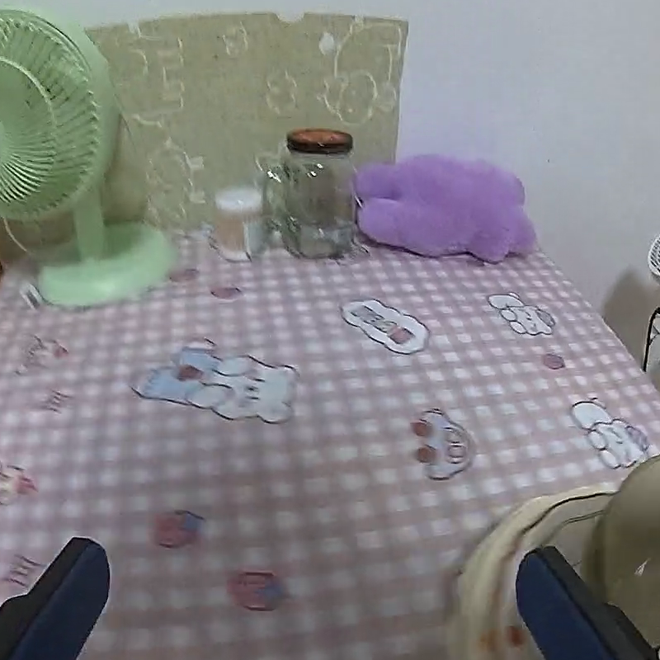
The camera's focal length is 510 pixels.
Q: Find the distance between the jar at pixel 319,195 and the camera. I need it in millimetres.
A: 513 millimetres.
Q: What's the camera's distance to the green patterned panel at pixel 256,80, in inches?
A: The camera is 20.0 inches from the green patterned panel at pixel 256,80.
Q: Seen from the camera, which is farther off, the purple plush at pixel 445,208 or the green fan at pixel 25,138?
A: The purple plush lies farther out.
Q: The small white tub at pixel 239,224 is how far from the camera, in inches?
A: About 20.8 inches.
